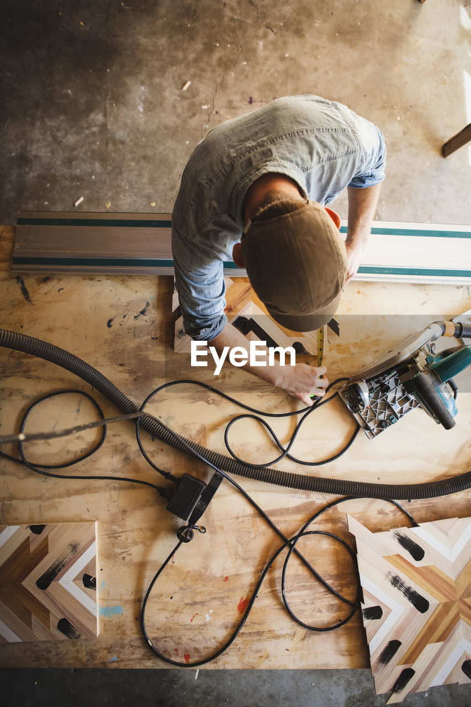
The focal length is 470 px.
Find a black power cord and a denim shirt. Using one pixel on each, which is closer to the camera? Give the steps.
Black power cord: pixel (259, 583), depth ≈ 143.6 cm
Denim shirt: pixel (244, 159), depth ≈ 95.2 cm
Depths: 95.2 < 143.6
Answer: denim shirt
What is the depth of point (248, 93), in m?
2.011
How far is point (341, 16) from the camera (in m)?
2.069
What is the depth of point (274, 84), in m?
2.023
